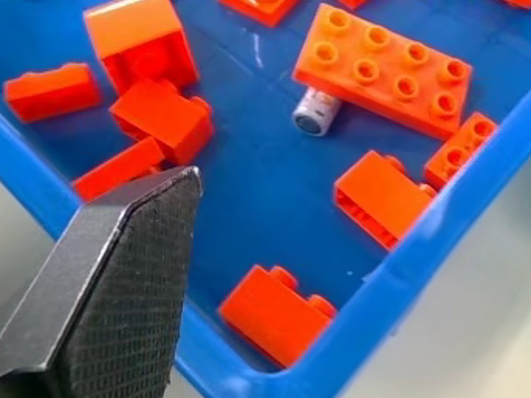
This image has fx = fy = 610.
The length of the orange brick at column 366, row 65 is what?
6.0 cm
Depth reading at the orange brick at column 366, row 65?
21.8 cm
